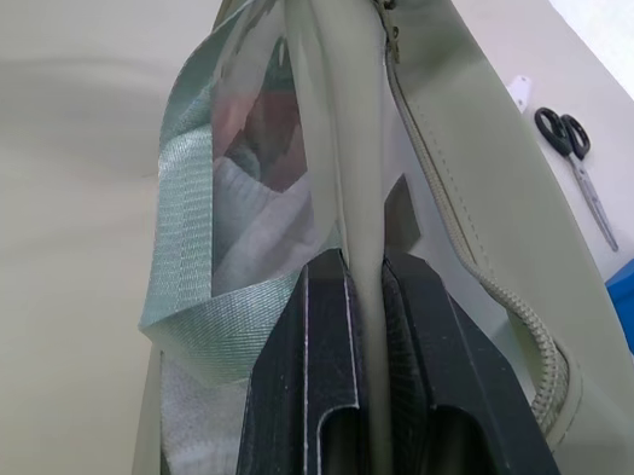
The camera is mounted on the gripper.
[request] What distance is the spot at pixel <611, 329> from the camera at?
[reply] The spot at pixel <611, 329> sits about 0.092m away.
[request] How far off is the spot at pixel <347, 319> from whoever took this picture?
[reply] Depth: 0.068m.
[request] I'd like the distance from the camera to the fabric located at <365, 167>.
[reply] It's roughly 0.091m from the lens.
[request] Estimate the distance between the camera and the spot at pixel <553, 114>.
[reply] 0.490m, roughly.
